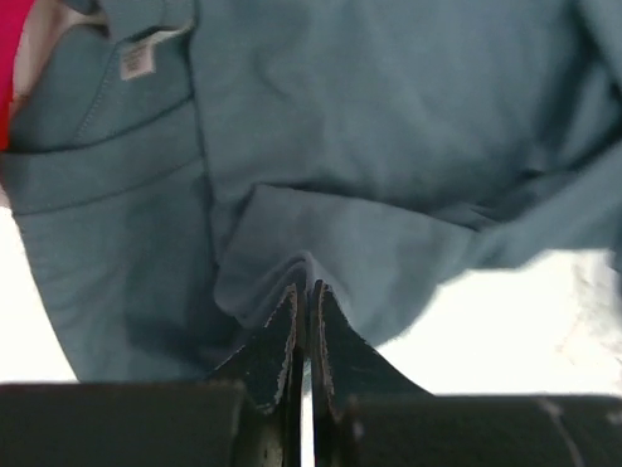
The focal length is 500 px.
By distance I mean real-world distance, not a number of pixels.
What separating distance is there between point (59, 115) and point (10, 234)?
54 mm

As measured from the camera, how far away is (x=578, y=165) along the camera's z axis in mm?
284

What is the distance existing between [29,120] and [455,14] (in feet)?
0.690

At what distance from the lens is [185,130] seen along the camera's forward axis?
0.221 meters

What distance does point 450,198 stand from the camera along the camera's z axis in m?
0.282

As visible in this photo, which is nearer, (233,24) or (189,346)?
(233,24)

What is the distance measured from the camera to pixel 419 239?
0.843 ft

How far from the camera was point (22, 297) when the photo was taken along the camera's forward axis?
0.213 m

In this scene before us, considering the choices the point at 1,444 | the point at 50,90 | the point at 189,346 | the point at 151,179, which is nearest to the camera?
the point at 1,444

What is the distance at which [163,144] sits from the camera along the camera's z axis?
21.9 cm

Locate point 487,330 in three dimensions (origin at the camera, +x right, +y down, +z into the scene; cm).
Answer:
(11.7, 6.4, 32.5)

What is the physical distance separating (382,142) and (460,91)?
0.055 meters

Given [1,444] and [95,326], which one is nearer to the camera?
[1,444]

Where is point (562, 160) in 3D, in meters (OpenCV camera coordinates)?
(0.145, -0.042, 0.283)

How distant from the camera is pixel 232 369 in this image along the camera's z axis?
0.278 feet

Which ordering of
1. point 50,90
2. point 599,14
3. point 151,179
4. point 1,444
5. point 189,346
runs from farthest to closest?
point 599,14 > point 189,346 > point 151,179 > point 50,90 > point 1,444

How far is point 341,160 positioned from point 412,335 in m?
0.120

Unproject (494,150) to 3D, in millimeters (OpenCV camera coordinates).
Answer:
(108, -49, 289)

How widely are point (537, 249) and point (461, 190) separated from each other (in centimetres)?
5.5

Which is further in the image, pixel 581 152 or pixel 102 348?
pixel 581 152

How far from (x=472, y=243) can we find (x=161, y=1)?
18.8 cm

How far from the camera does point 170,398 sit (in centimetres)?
3.4

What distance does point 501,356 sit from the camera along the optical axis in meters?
0.337
